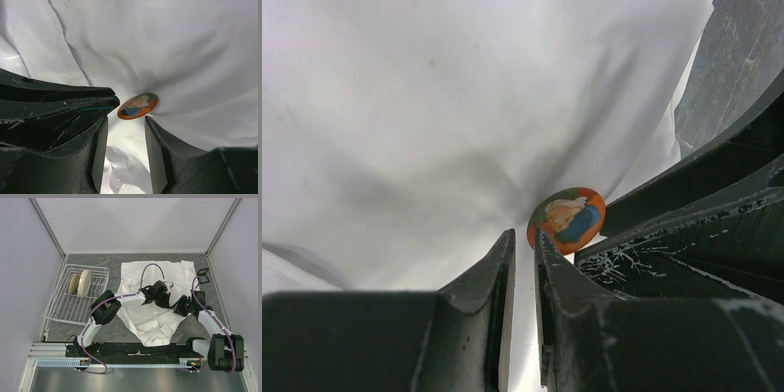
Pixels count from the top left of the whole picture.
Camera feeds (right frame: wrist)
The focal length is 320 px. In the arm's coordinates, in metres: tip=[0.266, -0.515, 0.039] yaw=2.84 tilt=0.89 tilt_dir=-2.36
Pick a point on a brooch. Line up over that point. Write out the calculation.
Brooch: at (566, 219)
Spot straight below the gripper: (505, 229)
Error right in the picture ≈ 0.022 m
Error up in the picture ≈ 0.008 m
Picture right, in the arm's axes = (cos(yaw), sin(yaw)) = (cos(2.84), sin(2.84)) = (-0.955, 0.297)
Picture up, in the arm's axes = (-sin(yaw), cos(yaw)) = (-0.297, -0.955)
Move = error right × picture right + error up × picture up = 0.022 × (-0.955, 0.297) + 0.008 × (-0.297, -0.955) = (-0.023, -0.001) m
Goal = tip + move = (0.266, -0.515) + (-0.023, -0.001) = (0.243, -0.516) m
Distance to move = √((-0.023)² + (-0.001)²) = 0.023 m
Already lined up (within 0.02 m)? 0.023 ≥ 0.02, so no
